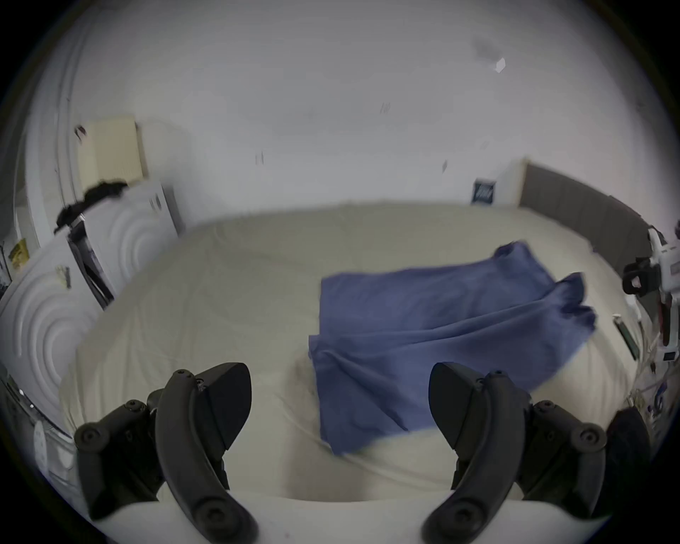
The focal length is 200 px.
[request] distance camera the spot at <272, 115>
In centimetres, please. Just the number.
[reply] 74.8
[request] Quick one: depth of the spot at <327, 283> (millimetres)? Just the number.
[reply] 418
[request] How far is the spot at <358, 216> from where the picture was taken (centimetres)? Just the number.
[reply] 75.9
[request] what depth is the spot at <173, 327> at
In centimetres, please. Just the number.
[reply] 33.6
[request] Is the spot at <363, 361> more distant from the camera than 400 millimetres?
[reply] No
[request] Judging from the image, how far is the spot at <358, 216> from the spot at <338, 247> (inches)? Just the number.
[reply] 10.5
